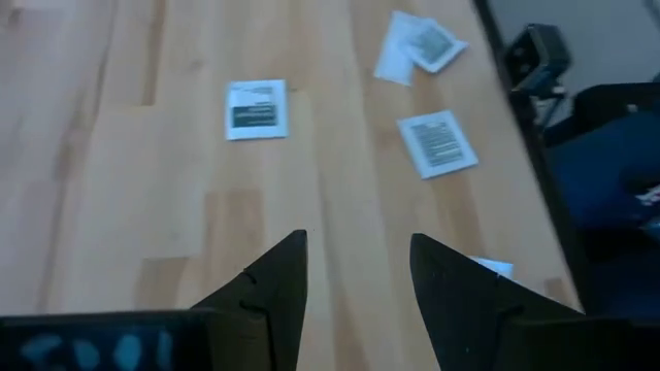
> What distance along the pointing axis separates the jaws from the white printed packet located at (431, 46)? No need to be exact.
About 26 centimeters
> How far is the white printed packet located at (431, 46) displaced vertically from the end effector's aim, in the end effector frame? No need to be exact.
Up by 7 centimeters
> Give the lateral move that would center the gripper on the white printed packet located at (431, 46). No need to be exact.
Right by 9 centimeters
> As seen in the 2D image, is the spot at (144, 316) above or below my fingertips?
Below
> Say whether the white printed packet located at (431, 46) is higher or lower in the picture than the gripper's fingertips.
Higher
